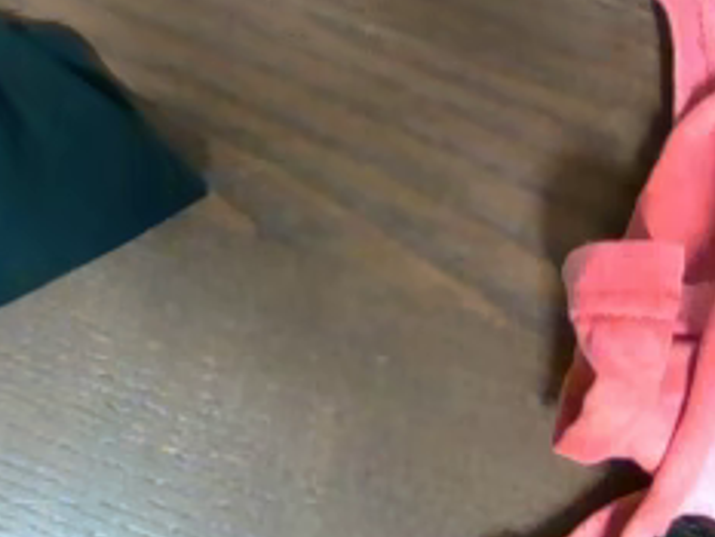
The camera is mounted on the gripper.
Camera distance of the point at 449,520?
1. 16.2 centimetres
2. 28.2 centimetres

2. 28.2 centimetres

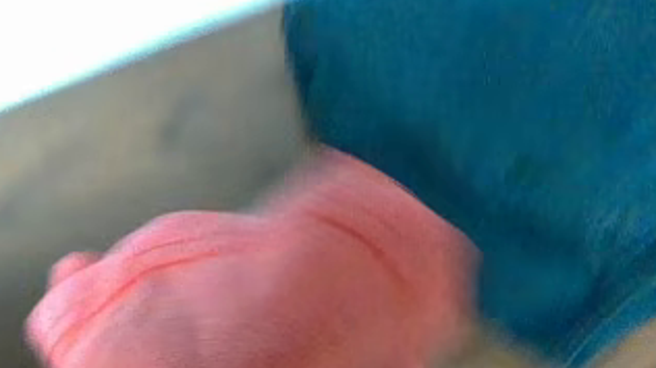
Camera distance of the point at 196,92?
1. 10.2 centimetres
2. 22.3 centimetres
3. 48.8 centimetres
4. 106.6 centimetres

3. 48.8 centimetres

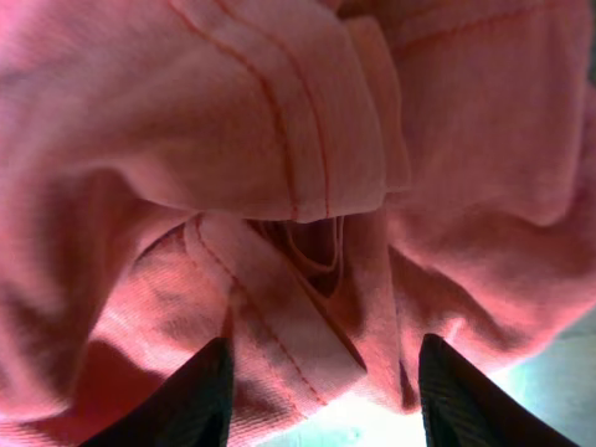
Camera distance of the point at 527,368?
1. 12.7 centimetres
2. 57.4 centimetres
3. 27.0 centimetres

1. 12.7 centimetres

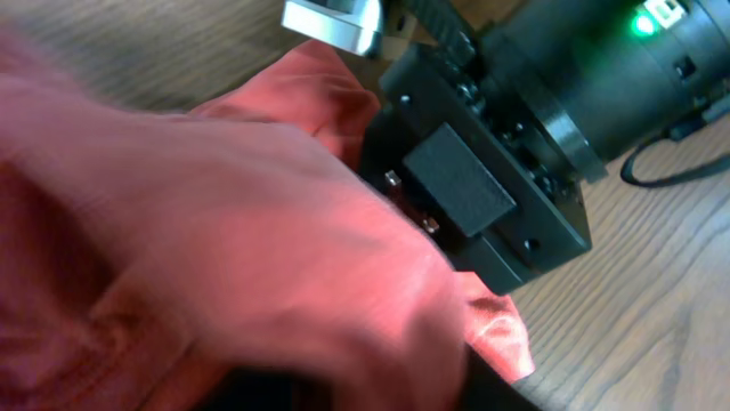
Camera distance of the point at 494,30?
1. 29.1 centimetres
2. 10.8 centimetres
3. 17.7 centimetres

2. 10.8 centimetres

